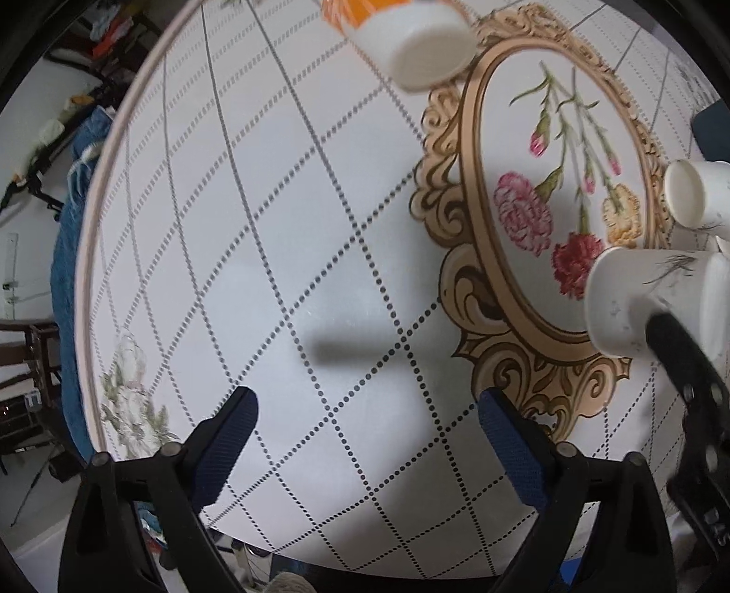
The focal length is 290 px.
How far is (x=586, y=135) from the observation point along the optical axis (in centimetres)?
11.7

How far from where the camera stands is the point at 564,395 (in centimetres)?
12.8

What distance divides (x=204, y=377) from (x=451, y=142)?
0.699 feet

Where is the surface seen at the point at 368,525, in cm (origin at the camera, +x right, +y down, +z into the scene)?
(0.2, 15.2, 14.7)

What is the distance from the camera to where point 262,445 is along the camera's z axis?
0.155 m

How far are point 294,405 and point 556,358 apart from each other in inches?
5.81

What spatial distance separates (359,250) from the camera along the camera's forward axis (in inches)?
5.54

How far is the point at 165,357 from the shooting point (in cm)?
18.4

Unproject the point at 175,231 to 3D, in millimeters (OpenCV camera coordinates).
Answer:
(-132, -47, 166)

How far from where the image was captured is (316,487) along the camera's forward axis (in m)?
0.150

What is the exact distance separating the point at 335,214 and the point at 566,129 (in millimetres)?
150

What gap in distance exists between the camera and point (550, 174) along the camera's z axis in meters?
0.124

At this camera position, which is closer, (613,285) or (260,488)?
(613,285)

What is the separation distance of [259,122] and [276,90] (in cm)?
2.6

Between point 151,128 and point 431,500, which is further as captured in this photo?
point 151,128

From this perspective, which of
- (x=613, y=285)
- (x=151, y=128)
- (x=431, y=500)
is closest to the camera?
(x=613, y=285)

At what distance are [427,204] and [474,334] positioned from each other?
68mm

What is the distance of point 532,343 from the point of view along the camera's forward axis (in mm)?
131

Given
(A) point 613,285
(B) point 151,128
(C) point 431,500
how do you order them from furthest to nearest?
(B) point 151,128 > (C) point 431,500 > (A) point 613,285

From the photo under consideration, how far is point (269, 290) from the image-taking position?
15.1 cm

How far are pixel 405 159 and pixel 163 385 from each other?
24.1 centimetres

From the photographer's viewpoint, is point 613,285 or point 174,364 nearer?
point 613,285

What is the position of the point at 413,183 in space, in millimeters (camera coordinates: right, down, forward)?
(24, -57, 135)
